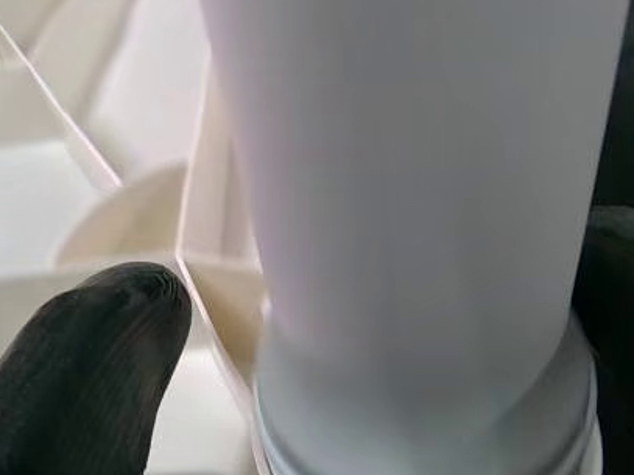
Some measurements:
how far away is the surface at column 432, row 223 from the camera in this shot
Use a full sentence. From the lens, the surface at column 432, row 223 is about 5.8cm away.
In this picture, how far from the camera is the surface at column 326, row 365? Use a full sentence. The surface at column 326, row 365 lies at roughly 7.5cm from the camera.
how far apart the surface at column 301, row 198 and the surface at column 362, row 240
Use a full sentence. The 3D distance between the surface at column 301, row 198 and the surface at column 362, row 240 comes to 0.7cm.
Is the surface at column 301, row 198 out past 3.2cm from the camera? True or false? true
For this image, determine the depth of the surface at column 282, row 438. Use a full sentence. From the lens, the surface at column 282, row 438 is about 8.6cm away.
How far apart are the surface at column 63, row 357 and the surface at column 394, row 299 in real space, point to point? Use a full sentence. Measured point to point, the surface at column 63, row 357 and the surface at column 394, row 299 are 3.5cm apart.
